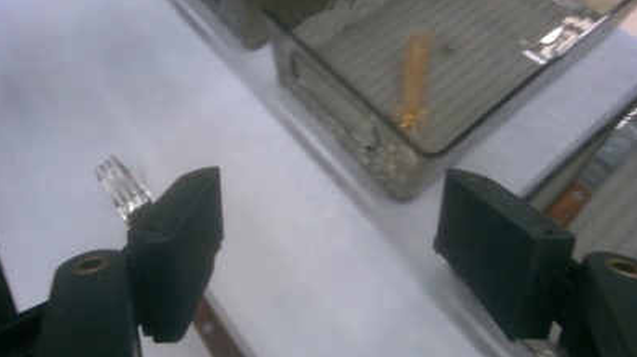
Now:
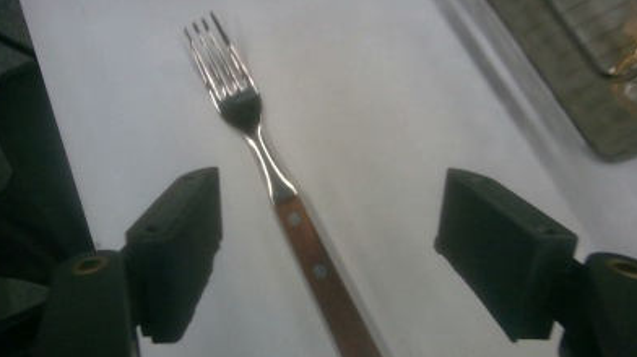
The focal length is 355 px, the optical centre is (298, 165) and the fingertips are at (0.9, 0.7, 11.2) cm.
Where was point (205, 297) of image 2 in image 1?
out of view
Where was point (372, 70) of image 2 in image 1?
[236, 170]
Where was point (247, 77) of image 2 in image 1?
[145, 192]
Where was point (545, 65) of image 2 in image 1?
[348, 146]
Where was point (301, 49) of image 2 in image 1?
[184, 165]
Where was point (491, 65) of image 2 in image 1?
[317, 151]
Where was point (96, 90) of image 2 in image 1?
[30, 225]
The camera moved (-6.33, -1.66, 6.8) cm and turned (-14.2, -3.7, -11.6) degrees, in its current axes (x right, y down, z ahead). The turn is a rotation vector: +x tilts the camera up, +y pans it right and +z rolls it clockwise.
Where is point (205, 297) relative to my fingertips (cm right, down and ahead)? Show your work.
In image 1: out of view, so can't triangulate
Estimated depth ~ 17.5 cm
Right of the camera = (x - centre x) * depth / focal length = (205 - 298) * 17.5 / 355 = -4.6 cm
Down from the camera = (y - centre y) * depth / focal length = (297 - 165) * 17.5 / 355 = 6.5 cm
From the fingertips = (right, down, depth) - fingertips = (-4.6, 6.5, 17.5) - (0.9, 0.7, 11.2) = (-5.5, 5.8, 6.3) cm
Would closing now pinch that exact spot? no
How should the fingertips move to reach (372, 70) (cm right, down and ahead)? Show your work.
In image 1: (236, 170)
Lens distortion: small
With the camera's turn undone = (236, 170) rotated by (14.2, 3.7, 11.6) degrees = (267, 71)
Shift in x = 267 - 372 = -105 px
Pixels from centre = 267 - 298 = -31 px
Depth = (focal length * move right - pixels from centre * move ahead) / shift = (355 * (-6.33) - (-31) * 6.8) / (-105) = (-2247.15 - (-210.8)) / (-105) = -2036.35 / (-105) = 19.4 cm
Right of the camera = (x - centre x) * depth / focal length = (372 - 298) * 19.4 / 355 = 4.0 cm
Down from the camera = (y - centre y) * depth / focal length = (70 - 165) * 19.4 / 355 = -5.2 cm
From the fingertips = (right, down, depth) - fingertips = (4.0, -5.2, 19.4) - (0.9, 0.7, 11.2) = (3.1, -5.9, 8.2) cm
Would closing now pinch that exact spot? no
